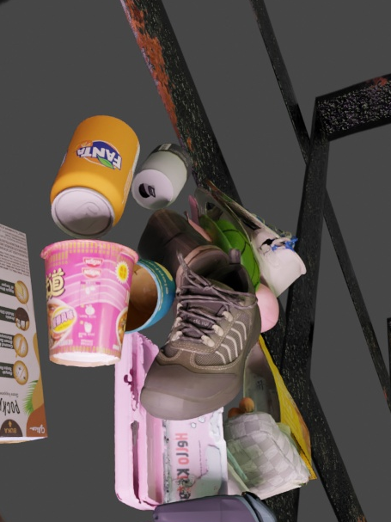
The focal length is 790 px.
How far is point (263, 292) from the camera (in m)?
1.081
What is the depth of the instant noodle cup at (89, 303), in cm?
78.1
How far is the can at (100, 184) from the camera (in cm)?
87.2
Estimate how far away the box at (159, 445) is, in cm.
90.9
